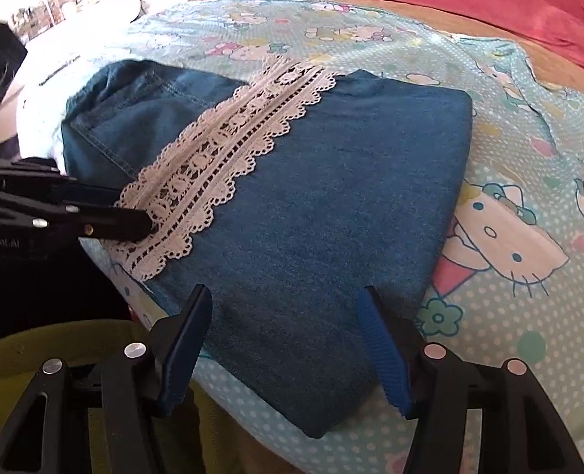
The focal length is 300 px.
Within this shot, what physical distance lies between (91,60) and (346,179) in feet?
2.08

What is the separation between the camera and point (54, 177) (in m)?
0.15

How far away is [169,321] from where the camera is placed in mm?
90

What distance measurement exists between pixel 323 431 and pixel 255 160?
0.14 metres

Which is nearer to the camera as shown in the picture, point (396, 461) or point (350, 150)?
point (396, 461)

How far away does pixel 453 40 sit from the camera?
33.6 centimetres

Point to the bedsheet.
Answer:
(556,267)

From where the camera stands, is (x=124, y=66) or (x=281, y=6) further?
(x=281, y=6)

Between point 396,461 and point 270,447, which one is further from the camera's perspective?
point 270,447

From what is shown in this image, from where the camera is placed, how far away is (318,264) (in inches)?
5.28

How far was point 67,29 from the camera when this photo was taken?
2.942ft

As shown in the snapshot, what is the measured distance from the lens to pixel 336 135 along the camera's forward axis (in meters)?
0.18

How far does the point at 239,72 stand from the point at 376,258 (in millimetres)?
269

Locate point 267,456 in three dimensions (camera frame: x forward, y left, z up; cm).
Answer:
(18.0, 1.7, -16.5)

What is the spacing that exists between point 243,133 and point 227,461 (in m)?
0.22

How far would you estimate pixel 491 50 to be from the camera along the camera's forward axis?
0.996 feet

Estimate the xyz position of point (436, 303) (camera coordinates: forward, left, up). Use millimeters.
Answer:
(121, -65, -31)

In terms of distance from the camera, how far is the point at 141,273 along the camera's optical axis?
0.471 ft
